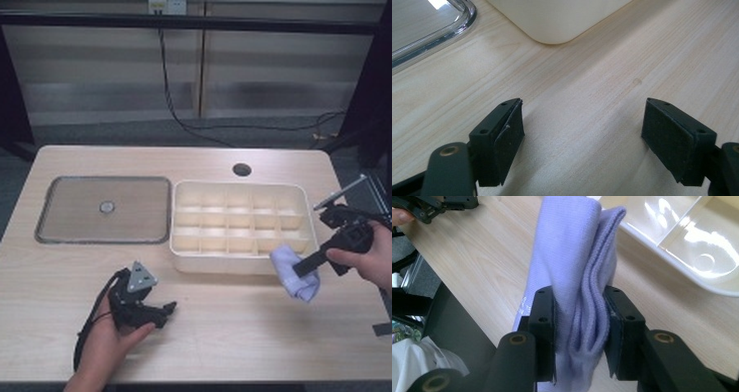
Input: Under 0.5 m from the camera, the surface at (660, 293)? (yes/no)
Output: yes
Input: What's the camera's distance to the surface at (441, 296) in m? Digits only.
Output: 0.512
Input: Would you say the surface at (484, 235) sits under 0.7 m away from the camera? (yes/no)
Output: yes
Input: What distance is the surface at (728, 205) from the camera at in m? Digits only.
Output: 0.173
